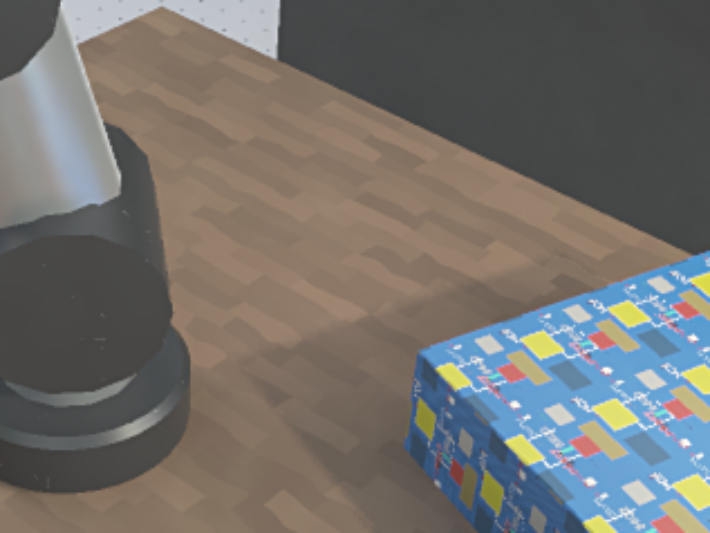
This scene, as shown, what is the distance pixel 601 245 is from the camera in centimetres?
86.1

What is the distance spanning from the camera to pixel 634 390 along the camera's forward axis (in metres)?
0.666

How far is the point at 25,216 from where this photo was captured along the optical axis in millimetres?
598

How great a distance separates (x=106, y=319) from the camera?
0.620m
